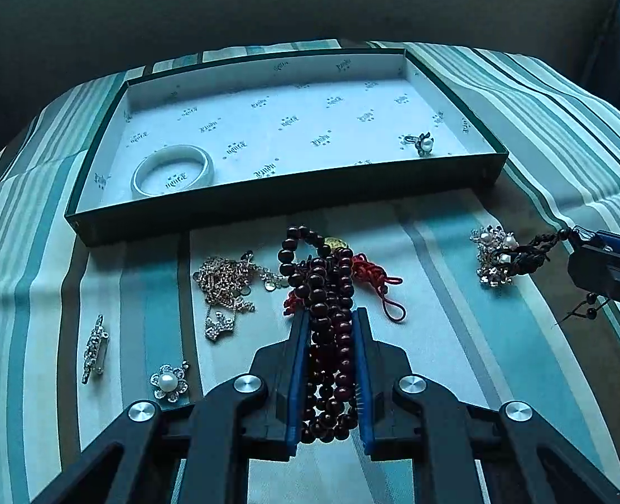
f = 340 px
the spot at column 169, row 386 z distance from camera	15.8 cm.
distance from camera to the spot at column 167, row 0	52.9 cm.
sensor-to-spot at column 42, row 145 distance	33.4 cm.
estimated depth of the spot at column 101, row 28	52.4 cm.
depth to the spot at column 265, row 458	6.9 cm.
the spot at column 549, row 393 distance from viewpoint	15.3 cm.
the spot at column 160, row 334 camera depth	18.1 cm.
